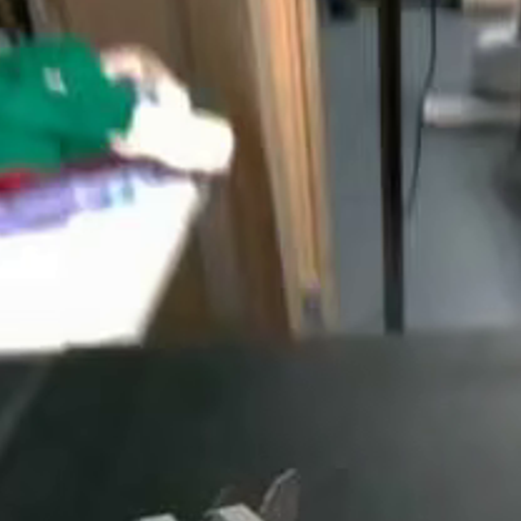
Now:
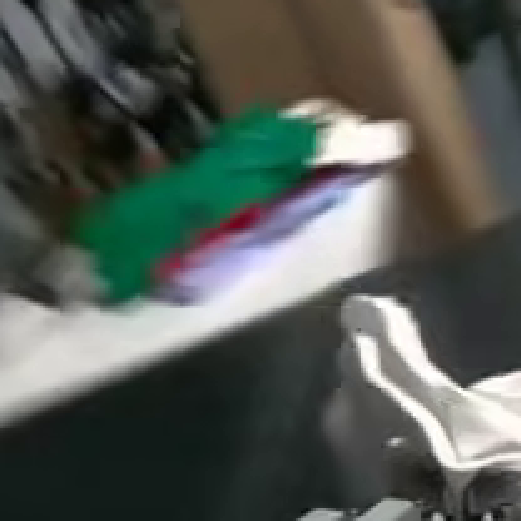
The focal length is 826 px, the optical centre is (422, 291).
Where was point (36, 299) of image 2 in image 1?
out of view
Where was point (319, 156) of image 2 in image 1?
[124, 138]
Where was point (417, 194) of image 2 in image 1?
[232, 196]
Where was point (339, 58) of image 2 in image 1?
out of view
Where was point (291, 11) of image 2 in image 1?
out of view
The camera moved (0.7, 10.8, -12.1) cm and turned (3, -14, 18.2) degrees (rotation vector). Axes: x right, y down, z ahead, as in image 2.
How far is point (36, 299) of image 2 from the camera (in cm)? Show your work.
Same point in image 1: out of view, so can't triangulate
Depth ≈ 91.5 cm
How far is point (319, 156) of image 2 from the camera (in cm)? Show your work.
Same point in image 1: (124, 138)
Lens distortion: small
With the camera's turn undone = (124, 138) rotated by (-3, 14, -18.2) degrees = (312, 253)
Disparity in y = 253 - 156 = 97 px
Pixels from centre = 253 - 291 = -38 px
Depth = (focal length * move down - pixels from centre * move ahead) / disparity = (826 * 10.8 - (-38) * (-12.1)) / 97 = (8920.8 - 459.8) / 97 = 8461 / 97 = 87.2 cm
